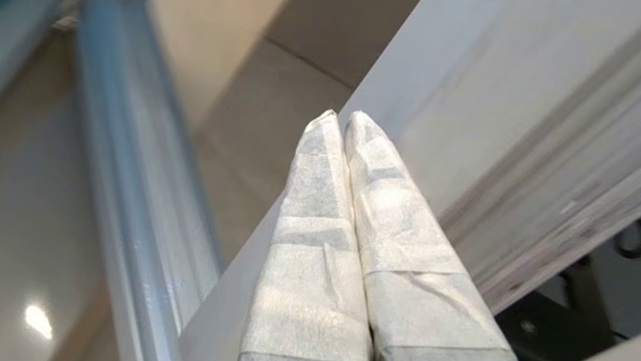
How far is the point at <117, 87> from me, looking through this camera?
~0.373 metres.
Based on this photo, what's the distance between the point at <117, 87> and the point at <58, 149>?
~0.060 metres.
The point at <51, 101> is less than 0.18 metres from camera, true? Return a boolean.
False
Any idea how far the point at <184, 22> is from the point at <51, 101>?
~0.207 metres.
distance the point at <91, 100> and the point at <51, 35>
~0.087 metres.
